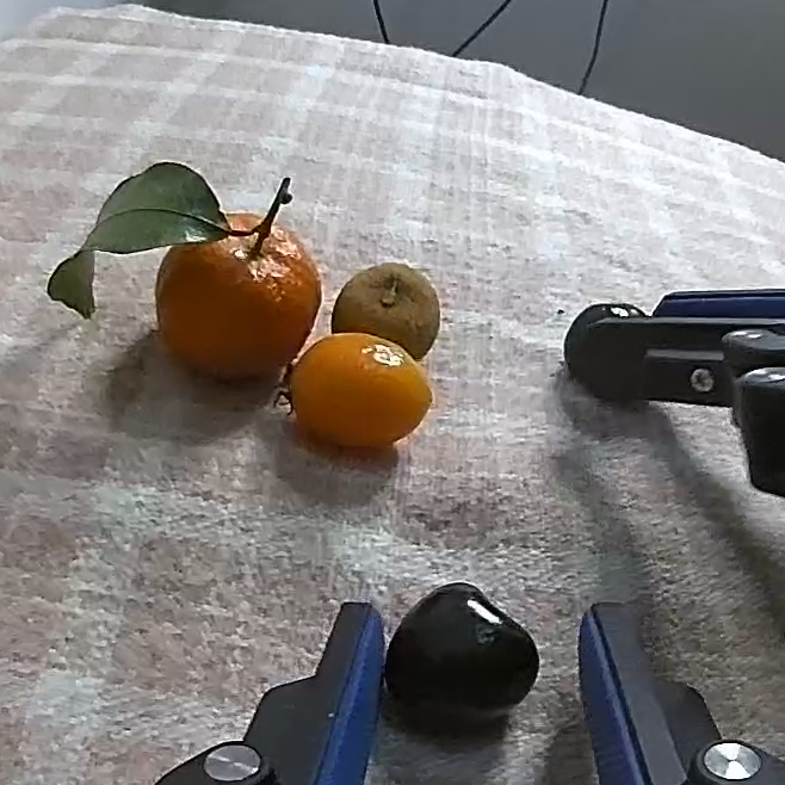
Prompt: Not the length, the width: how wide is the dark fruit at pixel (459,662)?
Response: 2.3 centimetres

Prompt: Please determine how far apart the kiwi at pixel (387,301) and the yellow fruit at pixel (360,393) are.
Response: 2.8 centimetres

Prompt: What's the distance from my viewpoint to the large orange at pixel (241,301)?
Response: 14.4 centimetres

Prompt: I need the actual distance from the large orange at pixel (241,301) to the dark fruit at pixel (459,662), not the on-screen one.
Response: 8.5 centimetres

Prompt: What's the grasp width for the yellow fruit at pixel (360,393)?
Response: 2.9 centimetres

